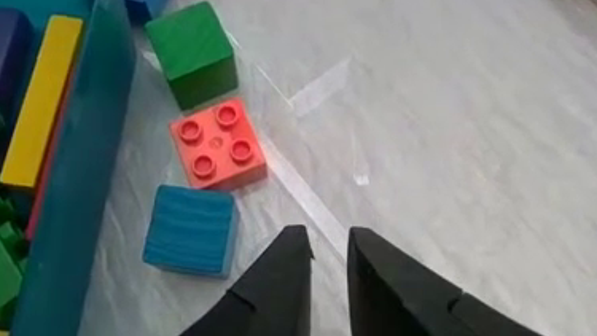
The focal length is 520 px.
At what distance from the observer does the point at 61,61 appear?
0.211 meters

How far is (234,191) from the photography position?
22.8cm

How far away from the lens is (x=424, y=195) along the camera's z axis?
9.18 inches

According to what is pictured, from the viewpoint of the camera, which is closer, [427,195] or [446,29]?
[427,195]

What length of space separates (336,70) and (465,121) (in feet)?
0.211

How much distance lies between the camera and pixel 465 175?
0.777 ft

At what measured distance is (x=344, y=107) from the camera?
0.801ft

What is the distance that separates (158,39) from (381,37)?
0.108 meters

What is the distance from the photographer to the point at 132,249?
219 millimetres

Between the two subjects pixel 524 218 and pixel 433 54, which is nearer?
pixel 524 218

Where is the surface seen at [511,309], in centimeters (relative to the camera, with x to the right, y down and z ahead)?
(8.8, 5.9, 22.0)

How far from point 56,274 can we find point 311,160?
0.380 feet

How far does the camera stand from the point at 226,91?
0.240 metres

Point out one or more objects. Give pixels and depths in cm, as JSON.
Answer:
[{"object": "teal tray", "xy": [104, 26], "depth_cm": 18.8}]

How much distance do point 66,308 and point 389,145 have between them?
15.0 cm

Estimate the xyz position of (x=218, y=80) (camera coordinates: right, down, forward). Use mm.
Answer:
(-35, -38, 227)

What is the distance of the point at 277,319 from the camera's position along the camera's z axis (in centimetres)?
6.7
